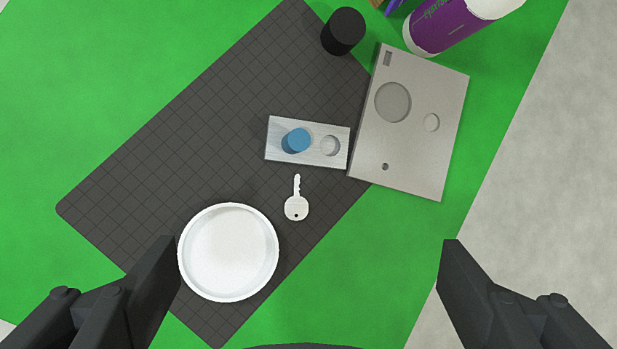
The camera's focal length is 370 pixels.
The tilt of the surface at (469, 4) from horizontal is 90 degrees.
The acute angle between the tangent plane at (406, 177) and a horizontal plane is 0 degrees.
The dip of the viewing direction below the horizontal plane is 77 degrees.
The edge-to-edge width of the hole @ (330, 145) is 2 cm.
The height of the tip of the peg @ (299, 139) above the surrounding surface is 4 cm.
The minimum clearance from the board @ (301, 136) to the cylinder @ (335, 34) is 8 cm.
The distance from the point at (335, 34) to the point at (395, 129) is 12 cm.
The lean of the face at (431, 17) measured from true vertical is 0 degrees.
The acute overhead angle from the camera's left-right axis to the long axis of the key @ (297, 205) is 88 degrees.
